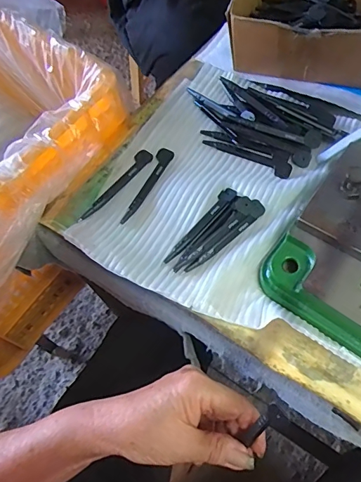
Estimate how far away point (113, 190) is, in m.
0.42
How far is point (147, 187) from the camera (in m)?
0.42
